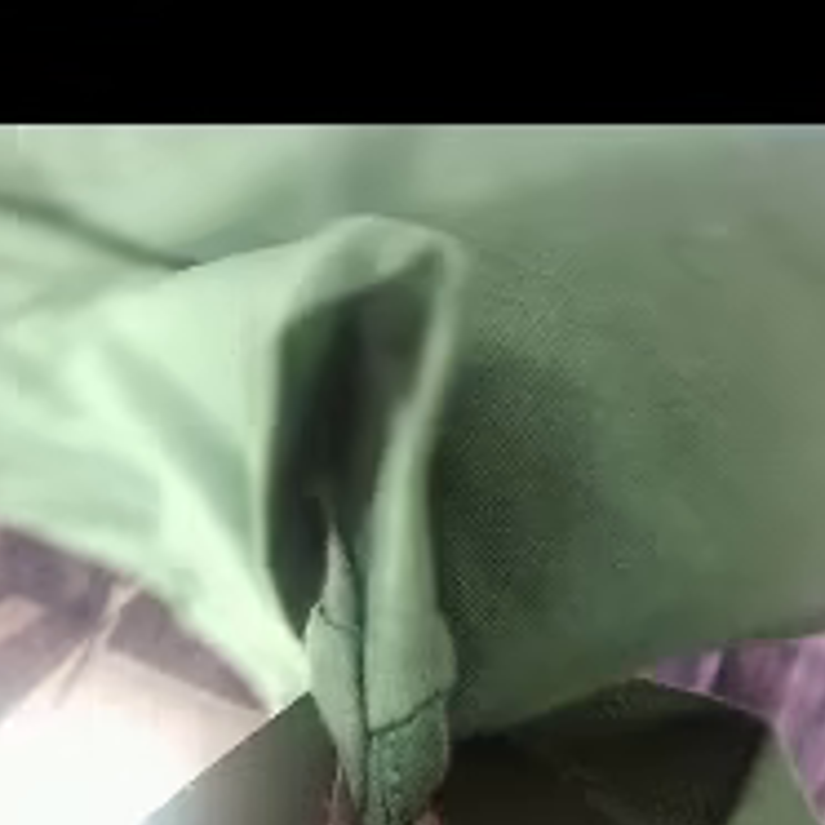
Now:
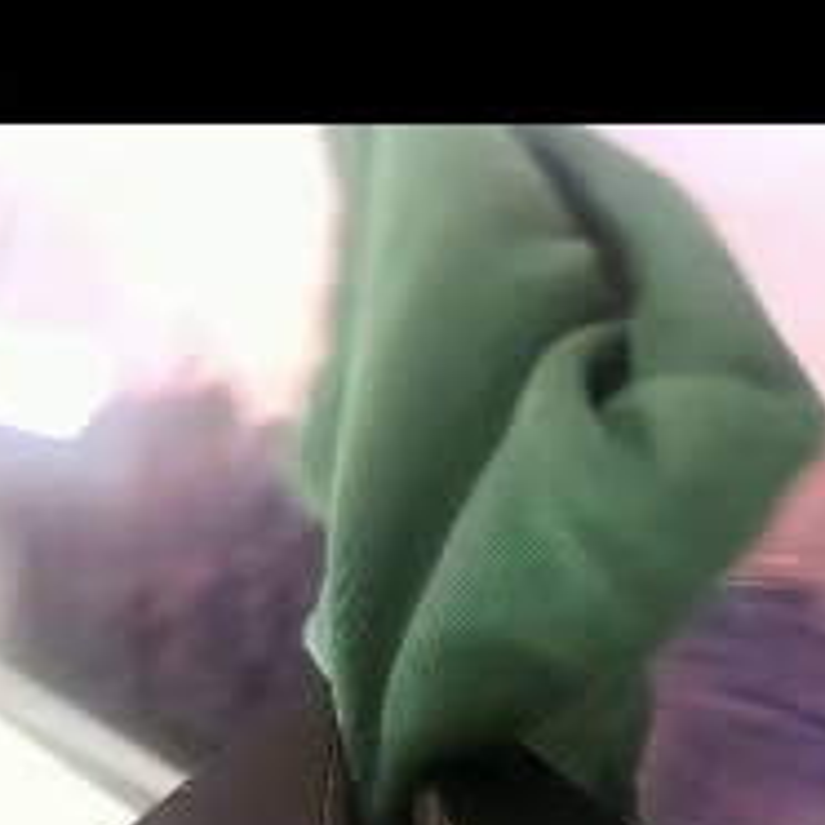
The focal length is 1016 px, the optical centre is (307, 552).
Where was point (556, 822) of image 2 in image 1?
on the gripper
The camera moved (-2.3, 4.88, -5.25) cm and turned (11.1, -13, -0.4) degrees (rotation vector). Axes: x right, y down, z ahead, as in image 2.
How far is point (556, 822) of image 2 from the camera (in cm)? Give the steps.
In image 1: it moves with the camera, so can't triangulate
Estimated depth ≈ 10.8 cm
